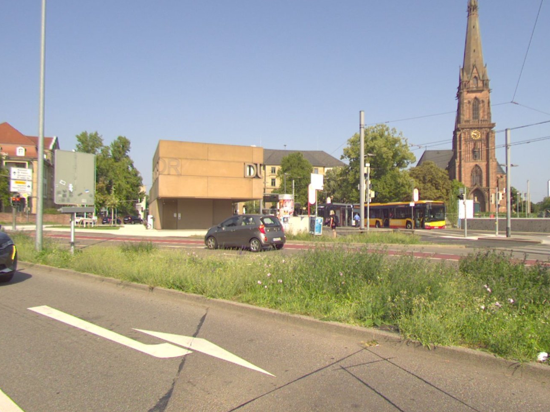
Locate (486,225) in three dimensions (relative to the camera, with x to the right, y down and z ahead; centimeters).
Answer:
(2319, 212, 4454)

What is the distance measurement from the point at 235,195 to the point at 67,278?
93.9ft

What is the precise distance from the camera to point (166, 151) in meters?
36.8

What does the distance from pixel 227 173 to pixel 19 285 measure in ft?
96.6

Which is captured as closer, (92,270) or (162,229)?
(92,270)

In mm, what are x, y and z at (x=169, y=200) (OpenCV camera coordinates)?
(-9207, -468, 38385)

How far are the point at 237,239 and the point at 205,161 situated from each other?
2180cm

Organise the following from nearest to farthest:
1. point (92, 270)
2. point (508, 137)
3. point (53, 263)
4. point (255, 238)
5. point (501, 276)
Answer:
point (501, 276)
point (92, 270)
point (53, 263)
point (255, 238)
point (508, 137)

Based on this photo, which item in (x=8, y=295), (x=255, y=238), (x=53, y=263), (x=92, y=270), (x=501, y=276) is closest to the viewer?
(x=501, y=276)

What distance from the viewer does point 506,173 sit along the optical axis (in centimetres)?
2715

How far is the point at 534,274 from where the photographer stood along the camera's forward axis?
6336 millimetres

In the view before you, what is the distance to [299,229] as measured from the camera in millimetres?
23294

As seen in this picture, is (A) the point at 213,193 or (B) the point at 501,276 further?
(A) the point at 213,193

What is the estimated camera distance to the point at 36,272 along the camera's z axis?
11.3 meters

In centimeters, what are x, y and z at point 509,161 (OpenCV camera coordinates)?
(1567, -288, 2714)

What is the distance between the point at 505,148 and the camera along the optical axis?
2718 centimetres

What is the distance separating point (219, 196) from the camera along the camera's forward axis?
38064 millimetres

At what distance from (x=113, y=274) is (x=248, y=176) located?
30.4 metres

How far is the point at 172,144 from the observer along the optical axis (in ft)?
121

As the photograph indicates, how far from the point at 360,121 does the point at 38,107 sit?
50.3 ft

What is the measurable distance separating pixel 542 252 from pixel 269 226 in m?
11.4

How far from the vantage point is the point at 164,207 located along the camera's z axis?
4022 cm
